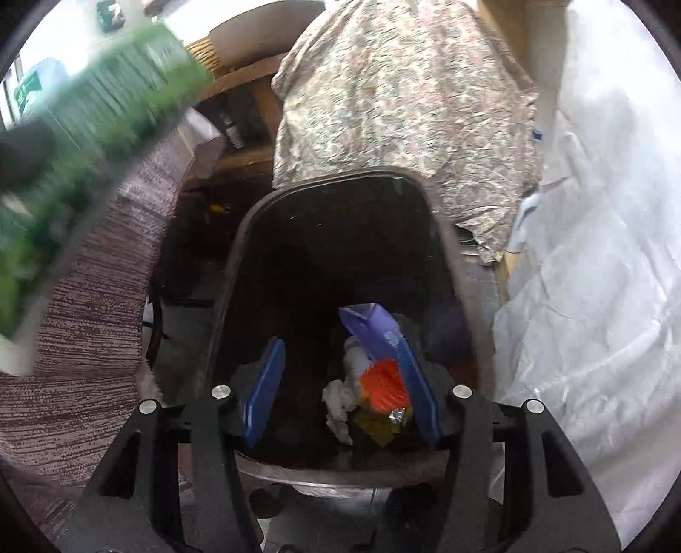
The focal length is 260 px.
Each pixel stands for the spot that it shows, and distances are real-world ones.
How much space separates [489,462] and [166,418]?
0.095m

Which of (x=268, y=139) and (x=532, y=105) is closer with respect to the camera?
(x=532, y=105)

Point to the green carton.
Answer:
[98,141]

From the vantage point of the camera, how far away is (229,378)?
19.5 centimetres

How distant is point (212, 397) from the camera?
6.8cm

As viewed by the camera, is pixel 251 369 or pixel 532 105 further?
pixel 532 105

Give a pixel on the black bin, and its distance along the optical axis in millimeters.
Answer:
(264, 204), 292 millimeters

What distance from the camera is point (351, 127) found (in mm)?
482

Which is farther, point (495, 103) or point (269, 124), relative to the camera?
point (269, 124)

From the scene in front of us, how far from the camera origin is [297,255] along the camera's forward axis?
0.355 metres

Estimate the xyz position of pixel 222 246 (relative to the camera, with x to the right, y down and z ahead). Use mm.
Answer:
(-480, -117, 984)

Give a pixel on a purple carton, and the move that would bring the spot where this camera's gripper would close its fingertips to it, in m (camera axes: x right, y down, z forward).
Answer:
[366, 323], offset (0.041, 0.046, 0.304)

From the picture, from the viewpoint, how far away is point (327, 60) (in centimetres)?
37.5

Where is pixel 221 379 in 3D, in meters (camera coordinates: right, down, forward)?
(-0.097, 0.085, 0.186)

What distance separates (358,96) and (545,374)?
57.7 cm

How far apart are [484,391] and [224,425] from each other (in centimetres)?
13.1

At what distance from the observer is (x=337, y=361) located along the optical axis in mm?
448

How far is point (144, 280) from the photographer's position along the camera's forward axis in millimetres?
150

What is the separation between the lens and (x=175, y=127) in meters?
0.215

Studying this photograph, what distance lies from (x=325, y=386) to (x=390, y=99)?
54.6 centimetres
